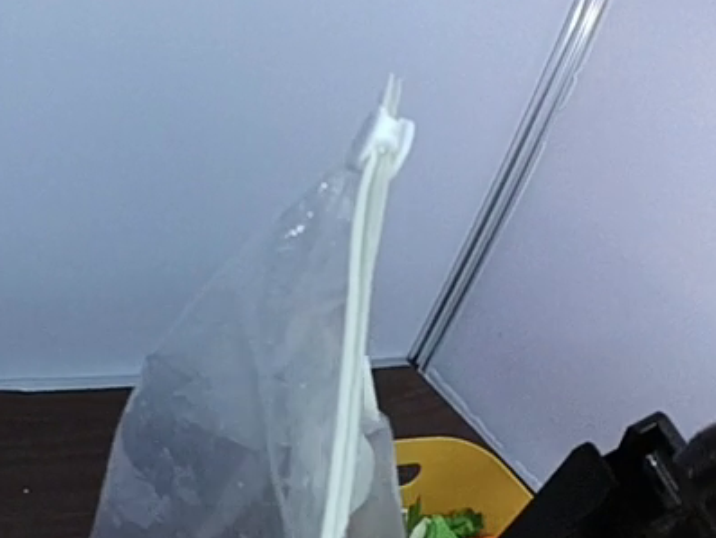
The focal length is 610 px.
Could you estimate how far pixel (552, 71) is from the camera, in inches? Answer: approx. 32.4 inches
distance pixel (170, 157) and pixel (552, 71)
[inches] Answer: approx. 22.0 inches
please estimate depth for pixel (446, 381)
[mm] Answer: approx. 965 millimeters
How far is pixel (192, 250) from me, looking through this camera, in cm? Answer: approx. 64.2 centimeters
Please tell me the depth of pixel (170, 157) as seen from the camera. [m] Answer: approx. 0.575 meters
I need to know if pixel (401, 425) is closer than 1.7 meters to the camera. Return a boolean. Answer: true
